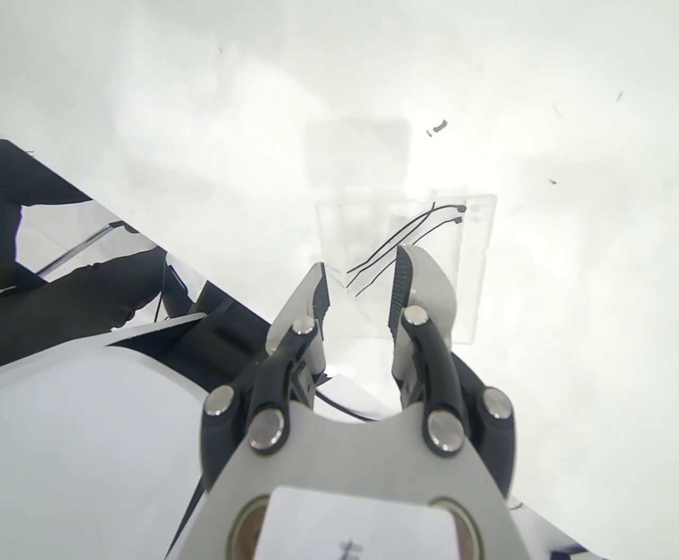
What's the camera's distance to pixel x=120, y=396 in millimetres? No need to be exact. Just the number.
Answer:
198
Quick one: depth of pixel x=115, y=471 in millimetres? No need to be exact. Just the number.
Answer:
183
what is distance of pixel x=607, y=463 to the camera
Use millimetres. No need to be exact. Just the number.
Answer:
223
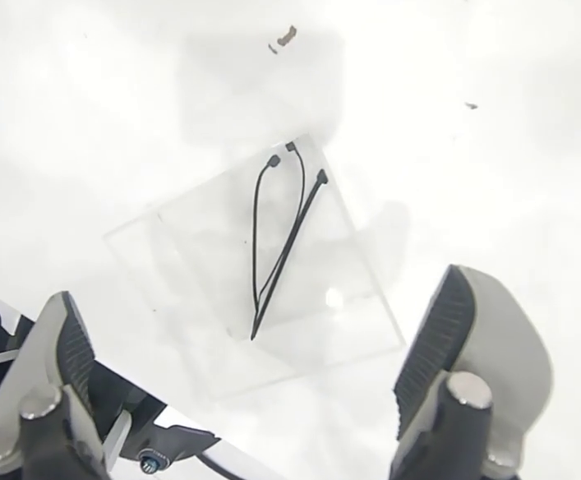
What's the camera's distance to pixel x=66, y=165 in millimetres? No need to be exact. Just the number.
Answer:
173
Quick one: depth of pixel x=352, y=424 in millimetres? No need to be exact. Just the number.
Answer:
212
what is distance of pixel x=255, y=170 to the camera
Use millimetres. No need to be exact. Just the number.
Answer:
168
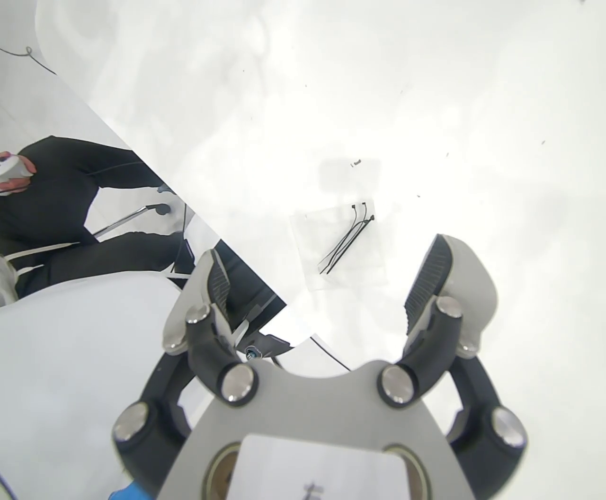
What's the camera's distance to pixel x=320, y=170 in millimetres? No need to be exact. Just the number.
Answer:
249
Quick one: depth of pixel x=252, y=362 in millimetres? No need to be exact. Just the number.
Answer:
61
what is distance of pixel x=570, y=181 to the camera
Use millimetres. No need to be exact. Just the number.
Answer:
195
